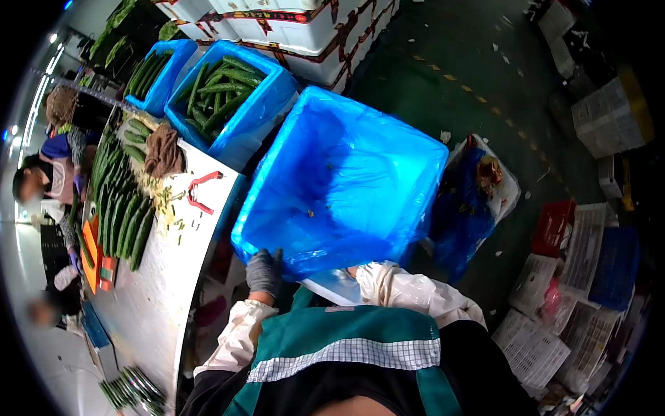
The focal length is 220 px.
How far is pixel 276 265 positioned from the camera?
436mm

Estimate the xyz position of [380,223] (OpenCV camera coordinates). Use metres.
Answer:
(0.136, 0.043, 0.605)

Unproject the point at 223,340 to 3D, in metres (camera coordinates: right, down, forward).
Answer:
(-0.207, 0.251, 0.324)

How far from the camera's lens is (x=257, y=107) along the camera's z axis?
577 millimetres

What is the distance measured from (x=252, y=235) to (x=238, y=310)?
0.195m

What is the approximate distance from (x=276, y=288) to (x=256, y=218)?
0.639 feet

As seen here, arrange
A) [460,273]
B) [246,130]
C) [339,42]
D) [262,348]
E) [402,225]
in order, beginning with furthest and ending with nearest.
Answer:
[460,273] → [339,42] → [246,130] → [402,225] → [262,348]

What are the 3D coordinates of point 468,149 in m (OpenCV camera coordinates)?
(0.648, -0.280, 0.868)

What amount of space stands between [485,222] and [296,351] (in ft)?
3.122

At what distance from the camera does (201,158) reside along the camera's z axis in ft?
1.630

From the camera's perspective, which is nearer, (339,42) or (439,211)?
(339,42)

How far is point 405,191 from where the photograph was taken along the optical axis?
24.02 inches

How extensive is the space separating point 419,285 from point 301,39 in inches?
34.48

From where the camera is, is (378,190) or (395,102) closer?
(378,190)

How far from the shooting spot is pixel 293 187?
0.623 metres

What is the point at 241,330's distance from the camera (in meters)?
0.328

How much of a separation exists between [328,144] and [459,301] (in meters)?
0.528

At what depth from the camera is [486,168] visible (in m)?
0.762

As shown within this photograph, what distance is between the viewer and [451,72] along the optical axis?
3.640 ft

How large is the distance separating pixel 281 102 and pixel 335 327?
649 millimetres

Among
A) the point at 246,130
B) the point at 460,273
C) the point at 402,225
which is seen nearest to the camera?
the point at 402,225

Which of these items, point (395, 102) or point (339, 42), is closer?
point (339, 42)

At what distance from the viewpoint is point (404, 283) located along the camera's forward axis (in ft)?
1.146
